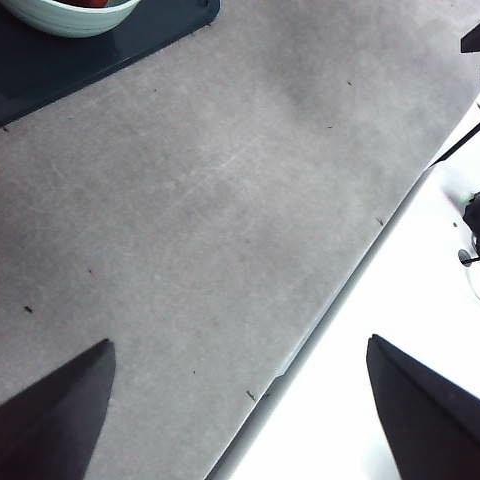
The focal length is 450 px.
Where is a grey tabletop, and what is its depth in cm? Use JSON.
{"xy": [205, 231], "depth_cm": 34.8}
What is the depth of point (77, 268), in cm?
29.5
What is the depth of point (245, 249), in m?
0.359
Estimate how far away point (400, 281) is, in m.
0.423
